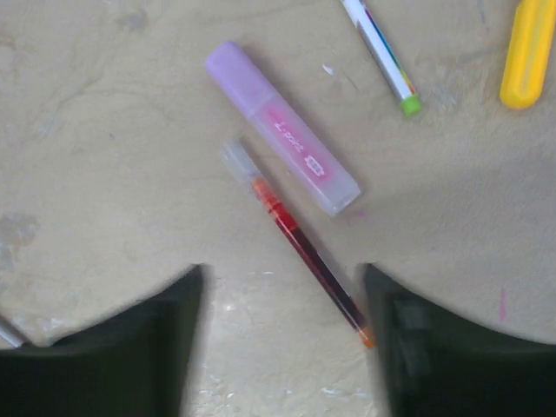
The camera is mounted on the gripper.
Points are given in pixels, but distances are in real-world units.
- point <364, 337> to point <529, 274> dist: 9.1 cm
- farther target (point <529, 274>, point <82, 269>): point <82, 269>
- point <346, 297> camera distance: 20.8 cm
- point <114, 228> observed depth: 24.5 cm
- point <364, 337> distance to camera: 20.1 cm
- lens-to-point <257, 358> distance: 21.9 cm
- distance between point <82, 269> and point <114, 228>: 3.6 cm
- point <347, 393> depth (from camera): 20.6 cm
